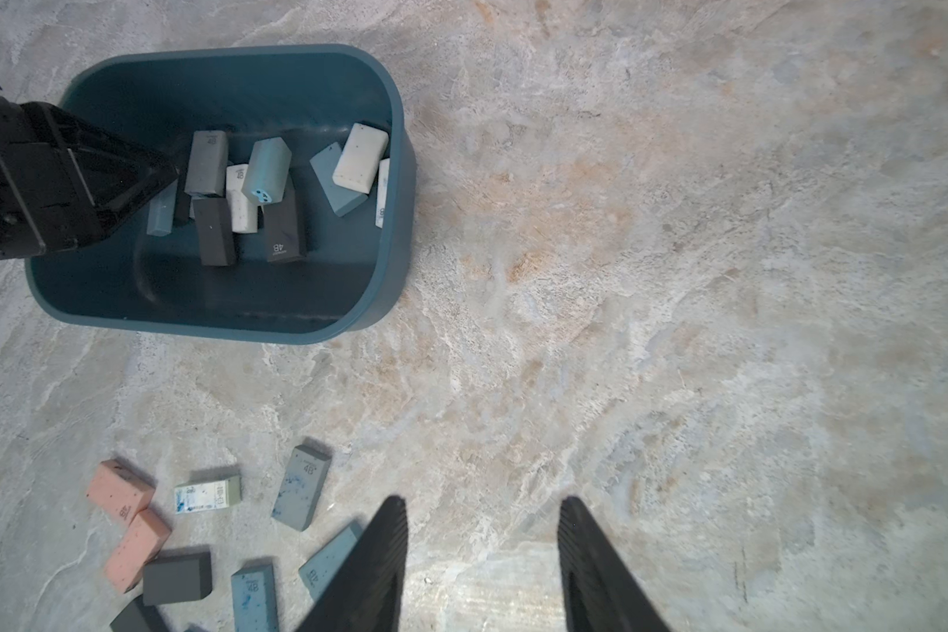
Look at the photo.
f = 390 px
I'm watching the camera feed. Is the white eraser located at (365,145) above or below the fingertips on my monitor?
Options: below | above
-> above
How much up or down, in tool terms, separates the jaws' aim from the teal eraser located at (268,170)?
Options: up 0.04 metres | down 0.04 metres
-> up 0.04 metres
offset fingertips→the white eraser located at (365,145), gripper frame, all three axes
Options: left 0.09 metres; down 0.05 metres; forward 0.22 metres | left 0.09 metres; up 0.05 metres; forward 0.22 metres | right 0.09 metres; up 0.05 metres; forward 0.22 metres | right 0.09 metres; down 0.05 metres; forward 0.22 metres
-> left 0.09 metres; up 0.05 metres; forward 0.22 metres
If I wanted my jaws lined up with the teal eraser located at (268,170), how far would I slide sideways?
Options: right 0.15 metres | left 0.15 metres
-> left 0.15 metres
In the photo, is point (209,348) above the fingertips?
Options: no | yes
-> yes
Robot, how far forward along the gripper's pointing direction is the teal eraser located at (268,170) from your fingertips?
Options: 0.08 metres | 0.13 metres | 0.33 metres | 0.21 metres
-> 0.21 metres
